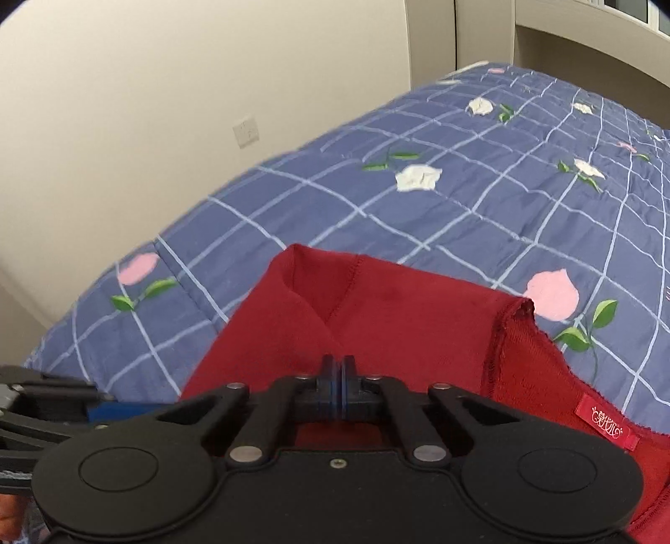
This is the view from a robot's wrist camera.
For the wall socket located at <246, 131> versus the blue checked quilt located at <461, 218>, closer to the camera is the blue checked quilt.
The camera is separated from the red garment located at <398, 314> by 7 inches.
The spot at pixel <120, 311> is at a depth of 9 inches.
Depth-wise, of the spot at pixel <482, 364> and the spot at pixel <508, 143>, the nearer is the spot at pixel <482, 364>.
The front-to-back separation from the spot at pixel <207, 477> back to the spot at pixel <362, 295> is 6 inches.
